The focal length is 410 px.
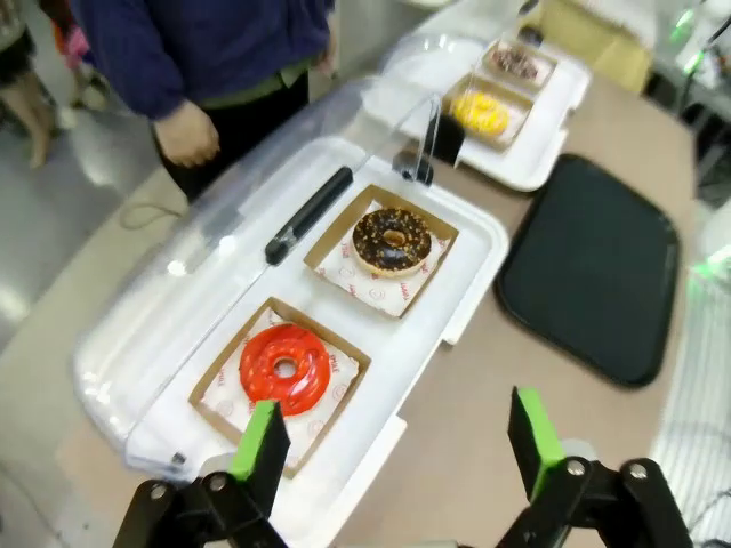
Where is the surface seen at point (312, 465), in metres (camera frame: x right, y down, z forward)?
(-0.052, 0.181, 0.376)

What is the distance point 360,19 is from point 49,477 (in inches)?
91.78

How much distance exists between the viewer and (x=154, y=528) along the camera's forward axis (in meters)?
0.07

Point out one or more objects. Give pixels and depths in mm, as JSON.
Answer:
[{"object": "brown table", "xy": [457, 438], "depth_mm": 404}]

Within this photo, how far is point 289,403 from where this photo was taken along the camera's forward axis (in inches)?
14.89

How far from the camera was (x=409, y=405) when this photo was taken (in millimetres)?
419

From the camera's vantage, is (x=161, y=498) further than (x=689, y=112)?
No

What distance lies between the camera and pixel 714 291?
0.67 metres

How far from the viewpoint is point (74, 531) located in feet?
3.33

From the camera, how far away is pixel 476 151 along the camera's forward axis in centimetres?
58.7

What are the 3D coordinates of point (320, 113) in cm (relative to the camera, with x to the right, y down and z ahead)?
(-4.2, -15.7, 36.7)

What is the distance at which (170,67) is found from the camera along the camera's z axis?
0.49 metres

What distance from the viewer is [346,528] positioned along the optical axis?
13.93 inches

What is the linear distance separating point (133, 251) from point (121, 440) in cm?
158.8

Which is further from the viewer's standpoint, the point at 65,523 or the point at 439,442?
the point at 65,523

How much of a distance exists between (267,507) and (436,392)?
34.2cm

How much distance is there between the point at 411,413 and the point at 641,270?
1.335 ft
